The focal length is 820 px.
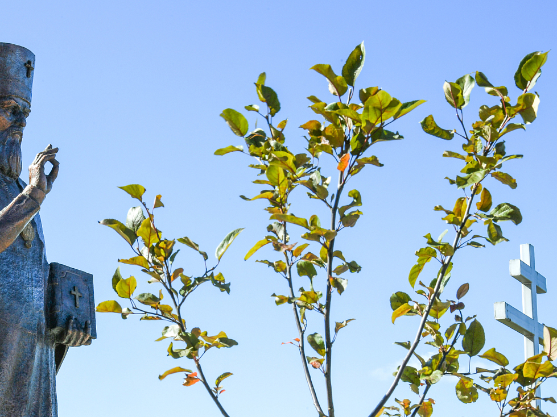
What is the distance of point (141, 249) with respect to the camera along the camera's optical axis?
2.78 metres

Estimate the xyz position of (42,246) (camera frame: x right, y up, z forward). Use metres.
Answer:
(-1.17, -0.19, 4.01)

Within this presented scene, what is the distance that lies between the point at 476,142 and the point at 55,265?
221 cm

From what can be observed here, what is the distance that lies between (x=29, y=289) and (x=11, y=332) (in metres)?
0.25

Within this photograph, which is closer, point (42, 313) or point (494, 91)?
point (494, 91)

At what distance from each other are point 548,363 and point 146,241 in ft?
4.41

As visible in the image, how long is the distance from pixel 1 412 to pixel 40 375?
314mm

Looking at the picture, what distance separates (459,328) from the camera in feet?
9.32

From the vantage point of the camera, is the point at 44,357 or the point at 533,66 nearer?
the point at 533,66

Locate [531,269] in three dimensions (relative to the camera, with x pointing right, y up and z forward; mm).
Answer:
(2382, -577, 7826)

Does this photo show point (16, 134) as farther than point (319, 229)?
Yes

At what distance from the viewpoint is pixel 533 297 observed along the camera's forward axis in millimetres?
7708

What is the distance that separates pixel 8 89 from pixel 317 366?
2216 millimetres

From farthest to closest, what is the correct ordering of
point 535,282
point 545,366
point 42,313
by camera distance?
point 535,282 > point 42,313 > point 545,366

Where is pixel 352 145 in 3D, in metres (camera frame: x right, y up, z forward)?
(0.24, 0.21, 2.68)

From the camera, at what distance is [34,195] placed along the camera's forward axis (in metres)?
3.58

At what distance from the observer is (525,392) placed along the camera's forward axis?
2.67 metres

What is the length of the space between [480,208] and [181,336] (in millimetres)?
1079

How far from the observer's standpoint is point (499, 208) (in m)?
2.72

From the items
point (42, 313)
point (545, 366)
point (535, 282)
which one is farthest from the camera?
point (535, 282)

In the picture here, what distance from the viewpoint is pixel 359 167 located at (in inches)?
108

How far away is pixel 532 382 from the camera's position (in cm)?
265

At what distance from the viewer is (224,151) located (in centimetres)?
273
